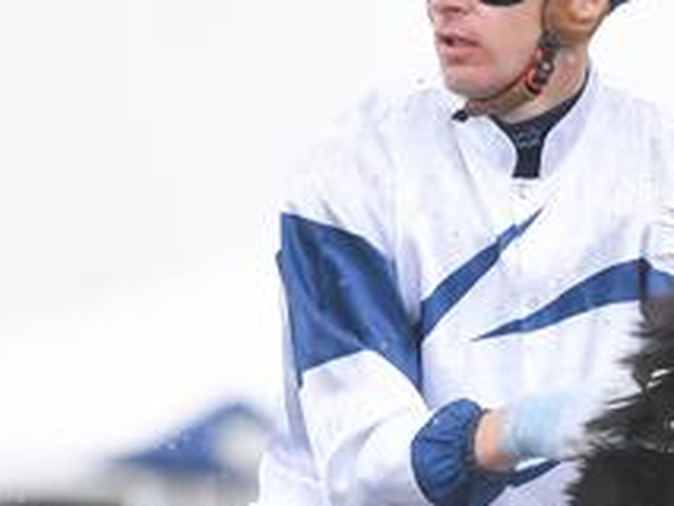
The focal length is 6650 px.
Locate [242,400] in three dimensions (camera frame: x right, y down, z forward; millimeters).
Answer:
(-621, 963, 43559)

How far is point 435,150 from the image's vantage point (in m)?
11.1

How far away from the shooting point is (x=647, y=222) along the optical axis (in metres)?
11.0

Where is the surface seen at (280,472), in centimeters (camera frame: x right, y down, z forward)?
(-10, 37, 1129)

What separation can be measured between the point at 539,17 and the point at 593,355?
57cm

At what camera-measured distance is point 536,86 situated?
11.1 meters

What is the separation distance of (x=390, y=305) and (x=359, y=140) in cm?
38

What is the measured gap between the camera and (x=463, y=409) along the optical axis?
10.2 meters

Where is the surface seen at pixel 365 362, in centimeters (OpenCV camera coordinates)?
(5, 17, 1056)

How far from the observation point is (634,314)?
10950mm

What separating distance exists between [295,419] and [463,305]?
1.46 feet

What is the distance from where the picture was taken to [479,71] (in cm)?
1100

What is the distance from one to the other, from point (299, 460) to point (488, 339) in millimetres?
516

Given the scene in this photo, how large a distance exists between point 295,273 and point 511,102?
540 mm

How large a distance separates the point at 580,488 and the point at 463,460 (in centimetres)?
21

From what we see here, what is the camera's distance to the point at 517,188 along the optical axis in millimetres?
11051

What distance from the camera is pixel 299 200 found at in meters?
10.9

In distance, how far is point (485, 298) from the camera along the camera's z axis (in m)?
10.9
